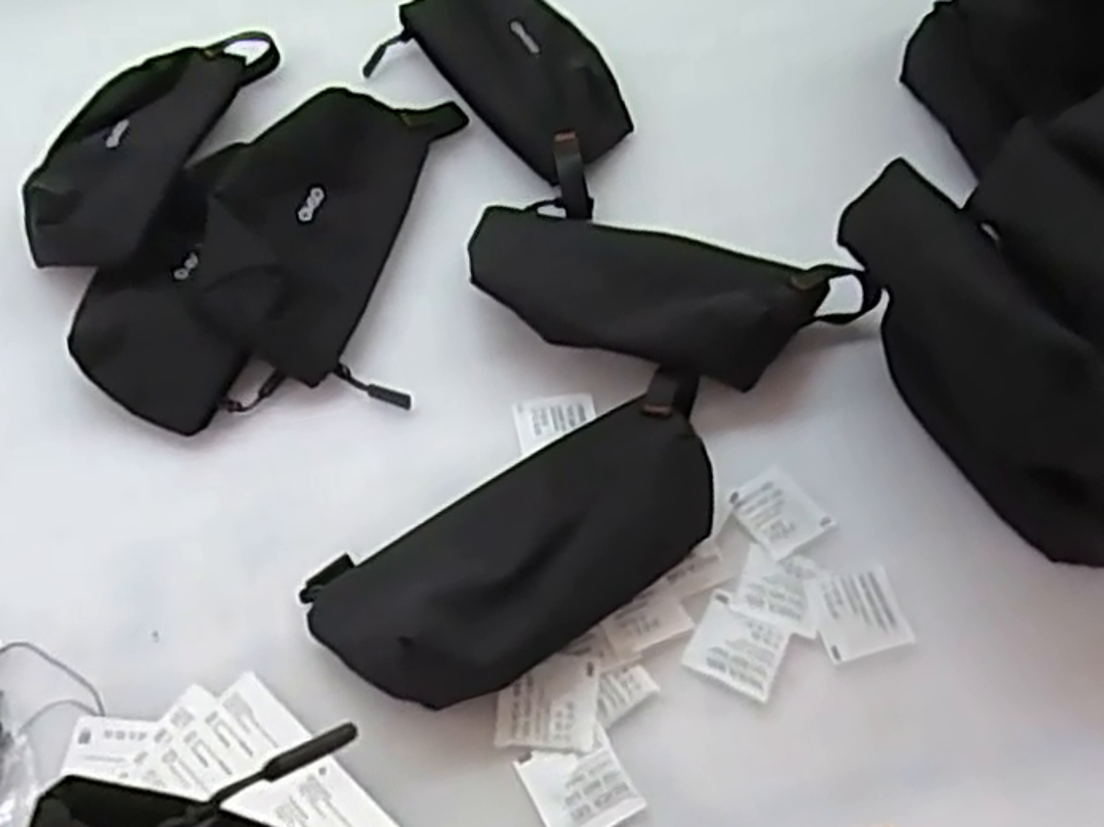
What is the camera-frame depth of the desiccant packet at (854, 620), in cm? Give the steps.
Edges: (816, 623), (897, 600)
Actual span across the line of sight: about 3.8 cm
Apparent span = sqrt((897 - 816)^2 + (623 - 600)^2) = 84 px
Focal length: about 1030 px
Depth = focal length * actual span / apparent span = 1030 * 3.8 / 84 = 46.6 cm
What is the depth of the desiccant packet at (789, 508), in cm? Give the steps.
Edges: (747, 482), (809, 543)
Actual span across the line of sight: about 4.2 cm
Apparent span = sqrt((809 - 747)^2 + (543 - 482)^2) = 87 px
Depth = focal length * actual span / apparent span = 1030 * 4.2 / 87 = 49.7 cm
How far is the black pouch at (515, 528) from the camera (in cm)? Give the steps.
Edges: (345, 666), (708, 452)
Actual span across the line of sight: about 19.0 cm
Apparent span = sqrt((708 - 345)^2 + (666 - 452)^2) = 421 px
Depth = focal length * actual span / apparent span = 1030 * 19.0 / 421 = 46.5 cm
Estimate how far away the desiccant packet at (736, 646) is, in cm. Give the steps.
Edges: (696, 627), (779, 668)
Actual span across the line of sight: about 4.1 cm
Apparent span = sqrt((779 - 696)^2 + (668 - 627)^2) = 93 px
Depth = focal length * actual span / apparent span = 1030 * 4.1 / 93 = 45.4 cm
